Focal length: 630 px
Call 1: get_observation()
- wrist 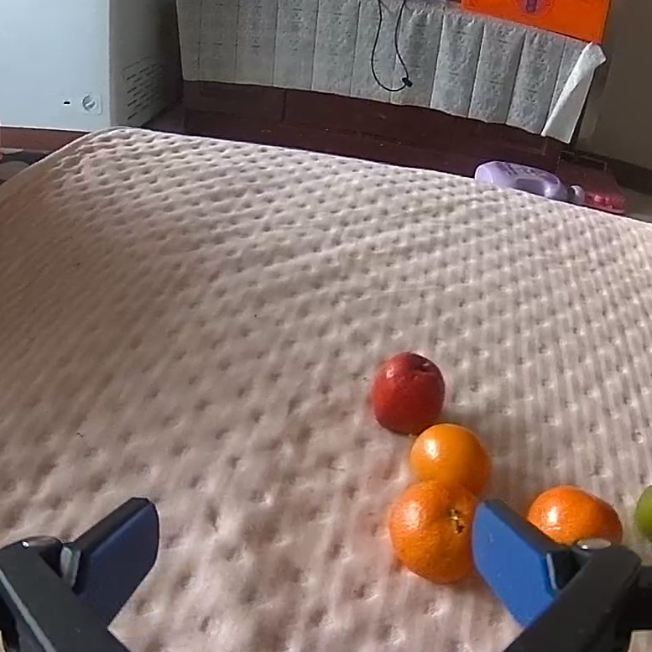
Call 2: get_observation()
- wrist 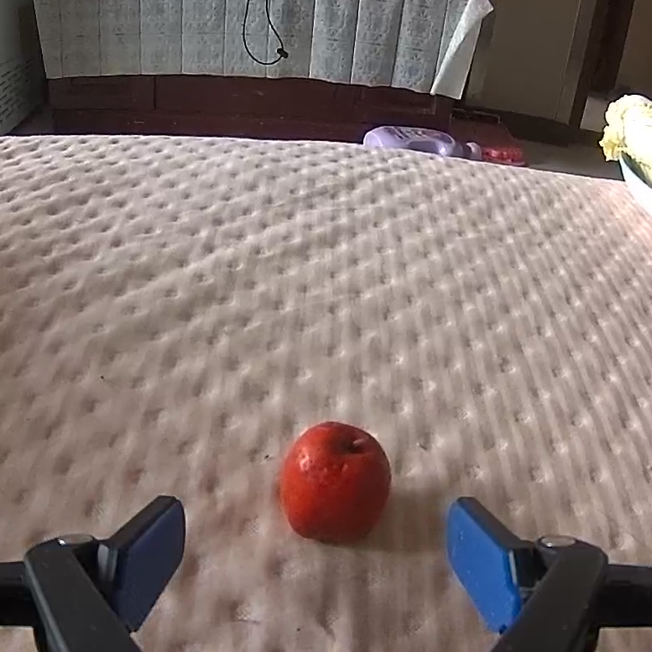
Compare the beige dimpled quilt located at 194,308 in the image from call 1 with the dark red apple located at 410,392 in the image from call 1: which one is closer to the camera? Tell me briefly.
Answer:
The dark red apple.
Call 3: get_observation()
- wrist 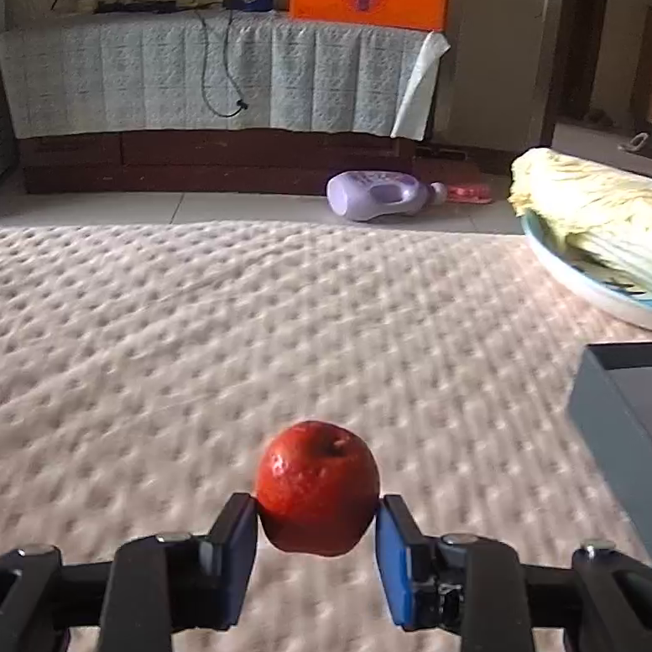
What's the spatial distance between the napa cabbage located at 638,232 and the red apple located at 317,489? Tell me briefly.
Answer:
roughly 362 millimetres
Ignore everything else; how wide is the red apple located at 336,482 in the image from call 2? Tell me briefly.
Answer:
Around 33 millimetres across.
